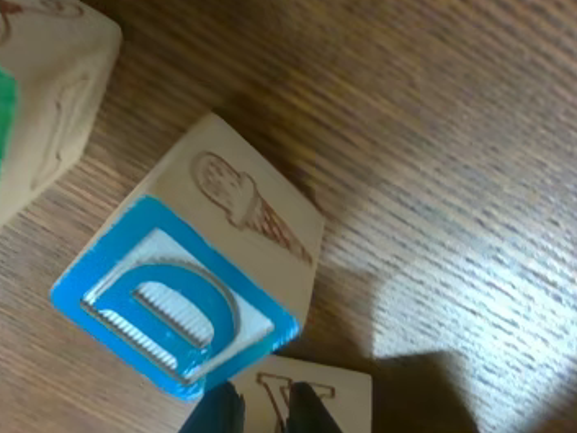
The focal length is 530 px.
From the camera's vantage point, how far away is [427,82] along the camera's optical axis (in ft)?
0.28

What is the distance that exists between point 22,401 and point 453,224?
0.423 ft

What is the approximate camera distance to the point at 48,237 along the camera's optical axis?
11.5 centimetres

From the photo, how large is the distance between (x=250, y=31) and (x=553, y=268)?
0.07m

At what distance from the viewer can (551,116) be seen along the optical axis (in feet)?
0.28

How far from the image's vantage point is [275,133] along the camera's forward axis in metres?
0.09

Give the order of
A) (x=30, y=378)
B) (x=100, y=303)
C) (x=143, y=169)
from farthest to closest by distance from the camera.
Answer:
(x=30, y=378)
(x=143, y=169)
(x=100, y=303)

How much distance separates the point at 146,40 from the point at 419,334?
0.259 feet

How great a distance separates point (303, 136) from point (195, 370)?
4.3 cm

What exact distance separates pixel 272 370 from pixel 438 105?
63 millimetres

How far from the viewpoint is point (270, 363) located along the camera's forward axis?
0.11 meters

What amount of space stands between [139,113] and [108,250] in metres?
0.03

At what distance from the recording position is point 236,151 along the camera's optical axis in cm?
9.1

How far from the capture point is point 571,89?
0.08 meters

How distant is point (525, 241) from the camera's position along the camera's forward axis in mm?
98

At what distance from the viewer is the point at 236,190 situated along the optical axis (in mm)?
85

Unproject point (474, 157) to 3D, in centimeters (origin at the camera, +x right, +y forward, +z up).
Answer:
(3.1, 9.2, 1.0)

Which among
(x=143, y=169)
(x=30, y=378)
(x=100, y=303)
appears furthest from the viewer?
(x=30, y=378)

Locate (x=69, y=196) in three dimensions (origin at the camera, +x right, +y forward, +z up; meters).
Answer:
(-0.046, 0.108, 0.004)

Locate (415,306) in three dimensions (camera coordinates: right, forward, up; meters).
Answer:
(0.026, 0.109, -0.018)

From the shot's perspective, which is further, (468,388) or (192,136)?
(468,388)

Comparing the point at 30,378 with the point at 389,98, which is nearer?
the point at 389,98
